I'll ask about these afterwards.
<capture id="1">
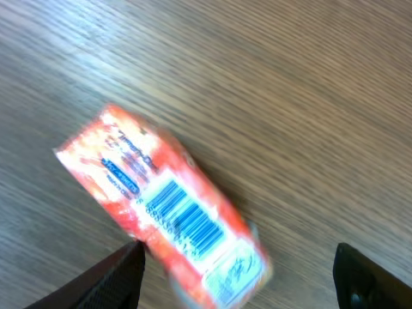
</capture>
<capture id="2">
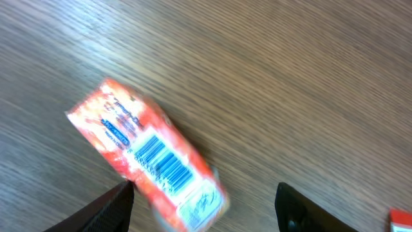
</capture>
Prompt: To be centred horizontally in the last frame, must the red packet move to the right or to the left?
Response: right

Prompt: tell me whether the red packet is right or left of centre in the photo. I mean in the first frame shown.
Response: left

